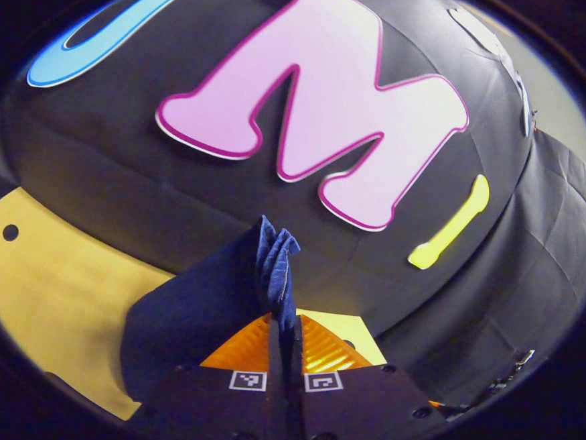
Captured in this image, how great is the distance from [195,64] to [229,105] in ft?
0.244

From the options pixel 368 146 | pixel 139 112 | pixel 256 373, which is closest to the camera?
pixel 256 373

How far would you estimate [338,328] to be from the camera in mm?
500

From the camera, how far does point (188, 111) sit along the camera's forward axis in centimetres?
18.7

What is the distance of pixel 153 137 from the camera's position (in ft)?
0.645

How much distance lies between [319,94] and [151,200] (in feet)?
0.870

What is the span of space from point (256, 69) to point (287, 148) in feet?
0.373

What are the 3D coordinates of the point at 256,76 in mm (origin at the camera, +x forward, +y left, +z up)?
(179, 38, 175)

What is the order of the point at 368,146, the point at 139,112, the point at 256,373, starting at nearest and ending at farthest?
the point at 256,373
the point at 139,112
the point at 368,146

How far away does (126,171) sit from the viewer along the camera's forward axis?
212mm

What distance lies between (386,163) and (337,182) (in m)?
0.081

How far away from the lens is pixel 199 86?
0.569 ft

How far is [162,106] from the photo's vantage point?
17.6 cm

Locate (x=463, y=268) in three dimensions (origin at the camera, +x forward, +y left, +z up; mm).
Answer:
(587, -626, -206)

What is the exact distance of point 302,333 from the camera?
0.112 m

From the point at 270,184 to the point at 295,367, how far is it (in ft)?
0.748

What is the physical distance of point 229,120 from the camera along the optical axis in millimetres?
204

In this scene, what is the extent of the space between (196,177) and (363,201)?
234mm

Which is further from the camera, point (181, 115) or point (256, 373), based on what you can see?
point (181, 115)

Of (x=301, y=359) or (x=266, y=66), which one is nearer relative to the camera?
(x=301, y=359)

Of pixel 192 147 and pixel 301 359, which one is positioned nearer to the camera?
pixel 301 359

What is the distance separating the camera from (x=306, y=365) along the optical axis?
7.8cm

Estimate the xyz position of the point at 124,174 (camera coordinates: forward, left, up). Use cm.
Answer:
(21.4, 22.3, 6.8)
